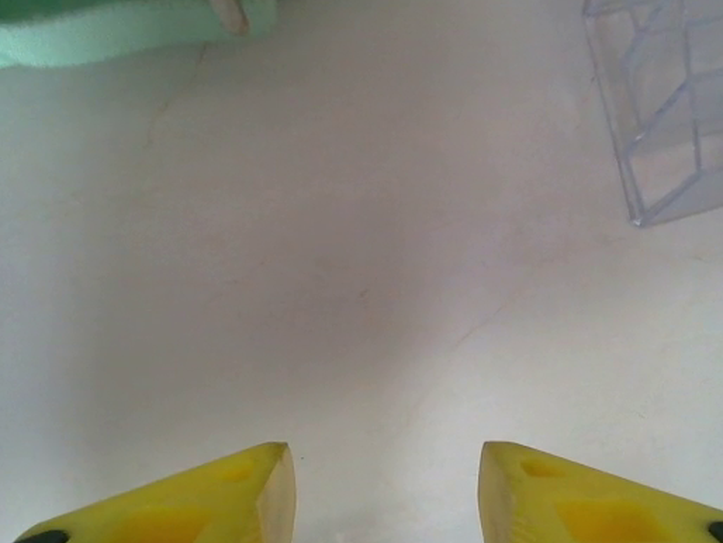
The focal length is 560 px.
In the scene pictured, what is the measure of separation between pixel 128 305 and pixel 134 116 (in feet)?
0.244

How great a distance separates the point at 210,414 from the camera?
22.5 cm

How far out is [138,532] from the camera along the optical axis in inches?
2.78

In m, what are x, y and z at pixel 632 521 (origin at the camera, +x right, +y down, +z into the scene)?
(0.034, 0.032, 0.069)

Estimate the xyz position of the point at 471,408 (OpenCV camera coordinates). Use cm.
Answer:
(4.7, 5.8, 23.4)

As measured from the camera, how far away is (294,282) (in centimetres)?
22.5

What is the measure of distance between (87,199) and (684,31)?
26.0 cm

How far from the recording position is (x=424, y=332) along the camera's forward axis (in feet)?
0.756

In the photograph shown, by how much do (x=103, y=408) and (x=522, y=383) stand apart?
172 millimetres

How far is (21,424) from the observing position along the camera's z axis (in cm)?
21.8

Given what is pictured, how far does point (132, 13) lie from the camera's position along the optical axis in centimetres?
16.2

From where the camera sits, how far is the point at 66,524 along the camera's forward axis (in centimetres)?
6.7

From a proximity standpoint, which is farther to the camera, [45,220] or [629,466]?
[629,466]

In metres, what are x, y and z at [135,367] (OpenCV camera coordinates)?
(-0.089, 0.038, 0.221)

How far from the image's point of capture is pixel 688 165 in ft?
0.779

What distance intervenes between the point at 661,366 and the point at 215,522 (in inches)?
9.01

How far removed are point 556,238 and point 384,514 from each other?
13.7 centimetres

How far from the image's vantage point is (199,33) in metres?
0.180

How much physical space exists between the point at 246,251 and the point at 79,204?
67mm
